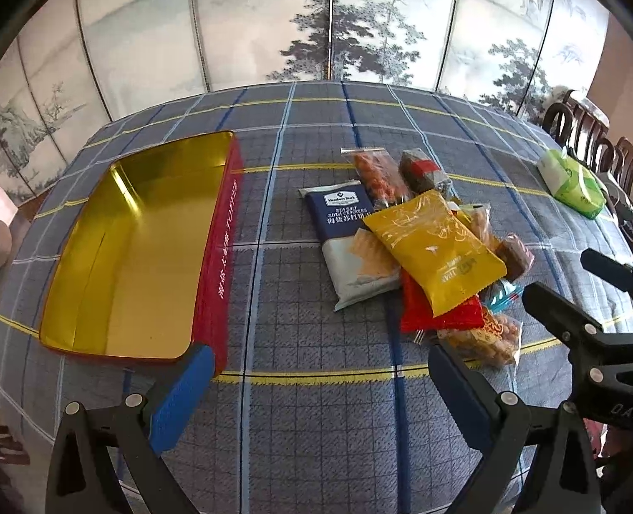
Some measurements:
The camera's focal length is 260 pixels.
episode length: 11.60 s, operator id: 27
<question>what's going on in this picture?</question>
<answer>Two black grippers reach in over a cloth-covered table that holds an empty gold-lined box, a heap of wrapped snacks and a green and white pack off to the side.</answer>
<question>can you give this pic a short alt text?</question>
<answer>An open box and a pile of packaged snacks sit on a checked tablecloth between two robot grippers.</answer>
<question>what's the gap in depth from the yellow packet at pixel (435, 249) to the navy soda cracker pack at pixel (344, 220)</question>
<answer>2.0 inches</answer>
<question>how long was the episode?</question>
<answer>The episode was 11.60 s long.</answer>
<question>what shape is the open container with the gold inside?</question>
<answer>rectangular with rounded corners</answer>
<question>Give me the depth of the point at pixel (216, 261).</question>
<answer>6.6 inches</answer>
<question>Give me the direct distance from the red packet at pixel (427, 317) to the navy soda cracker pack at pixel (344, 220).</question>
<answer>4.0 inches</answer>
